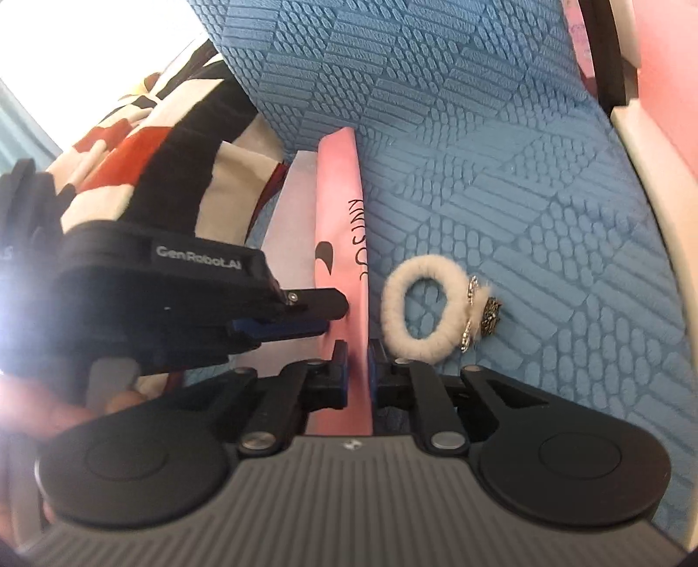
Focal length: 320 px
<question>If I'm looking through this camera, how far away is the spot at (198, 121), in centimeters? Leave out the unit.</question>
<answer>30.0</answer>
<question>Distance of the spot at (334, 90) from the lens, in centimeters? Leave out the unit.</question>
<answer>28.4</answer>
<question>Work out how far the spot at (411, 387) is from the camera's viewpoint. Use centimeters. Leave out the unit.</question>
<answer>8.6</answer>
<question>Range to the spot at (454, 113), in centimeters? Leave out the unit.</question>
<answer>26.0</answer>
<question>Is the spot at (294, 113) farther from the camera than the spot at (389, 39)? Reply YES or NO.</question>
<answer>YES</answer>
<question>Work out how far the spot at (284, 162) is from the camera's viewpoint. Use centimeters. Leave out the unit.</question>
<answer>36.6</answer>
